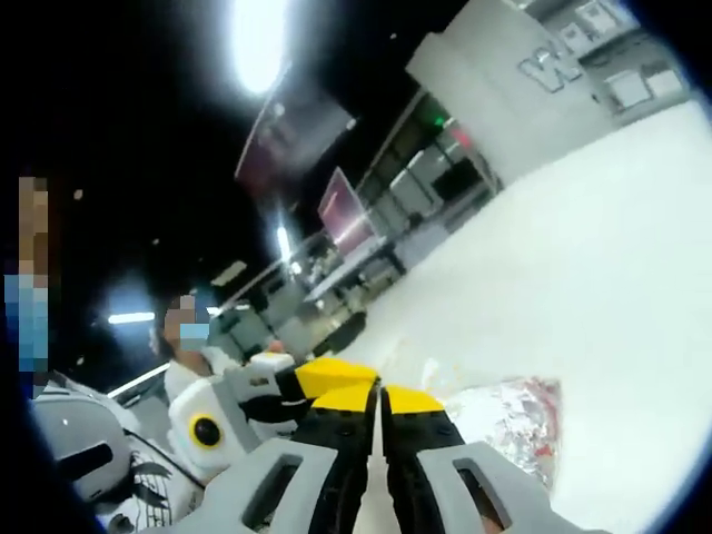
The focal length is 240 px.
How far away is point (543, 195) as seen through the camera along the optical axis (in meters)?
0.461

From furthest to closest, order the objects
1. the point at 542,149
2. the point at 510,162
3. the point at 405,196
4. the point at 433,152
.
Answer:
the point at 405,196
the point at 433,152
the point at 510,162
the point at 542,149

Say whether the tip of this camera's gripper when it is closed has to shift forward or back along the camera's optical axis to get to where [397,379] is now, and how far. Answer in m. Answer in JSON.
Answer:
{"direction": "forward", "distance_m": 0.120}

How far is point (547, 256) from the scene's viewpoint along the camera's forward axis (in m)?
0.244

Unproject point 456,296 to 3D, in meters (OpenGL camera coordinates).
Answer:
(0.129, -0.030, -0.346)

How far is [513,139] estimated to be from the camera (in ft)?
6.262

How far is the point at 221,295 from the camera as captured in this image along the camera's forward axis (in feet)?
14.222

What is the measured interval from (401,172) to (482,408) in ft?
14.929

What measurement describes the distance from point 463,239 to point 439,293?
0.301 meters

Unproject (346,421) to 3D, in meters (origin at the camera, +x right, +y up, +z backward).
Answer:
(-0.009, -0.051, -0.071)

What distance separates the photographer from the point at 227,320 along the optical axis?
14.685 feet

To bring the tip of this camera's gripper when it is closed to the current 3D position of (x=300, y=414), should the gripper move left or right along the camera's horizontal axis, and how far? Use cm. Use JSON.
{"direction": "left", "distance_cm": 6.1}

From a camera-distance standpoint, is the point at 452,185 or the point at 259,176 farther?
the point at 452,185

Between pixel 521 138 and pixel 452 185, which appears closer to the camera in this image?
pixel 521 138

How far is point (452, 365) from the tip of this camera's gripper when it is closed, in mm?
110

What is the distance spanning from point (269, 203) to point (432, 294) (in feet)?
2.422

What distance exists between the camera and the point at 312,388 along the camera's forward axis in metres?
0.136

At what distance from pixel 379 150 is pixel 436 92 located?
2.099 meters

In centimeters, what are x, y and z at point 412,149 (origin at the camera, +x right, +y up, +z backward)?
(68.5, 222.2, -362.3)

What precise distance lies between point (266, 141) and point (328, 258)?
11.948 ft

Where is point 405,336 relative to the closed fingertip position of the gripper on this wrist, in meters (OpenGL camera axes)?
(0.038, -0.033, -0.215)

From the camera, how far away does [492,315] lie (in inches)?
9.27

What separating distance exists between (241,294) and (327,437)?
5.076 m

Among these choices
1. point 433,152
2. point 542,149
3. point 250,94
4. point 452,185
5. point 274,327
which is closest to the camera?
point 250,94

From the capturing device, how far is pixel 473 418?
0.311ft

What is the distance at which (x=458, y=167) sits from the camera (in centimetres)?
273.6

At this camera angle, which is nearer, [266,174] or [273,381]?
[273,381]
